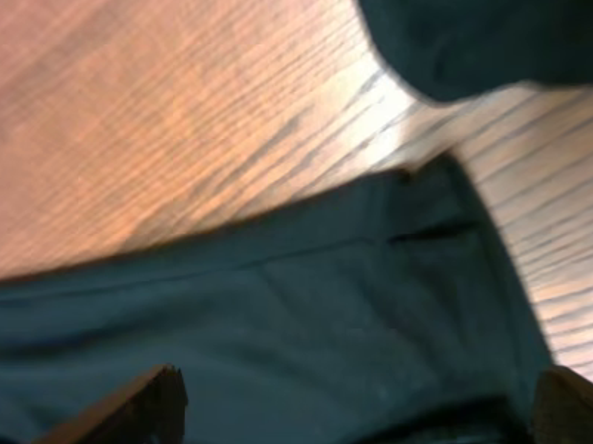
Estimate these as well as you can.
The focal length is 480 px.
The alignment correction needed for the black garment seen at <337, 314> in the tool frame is 11mm to the left and 77mm down.
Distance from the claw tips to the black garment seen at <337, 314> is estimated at 152mm.
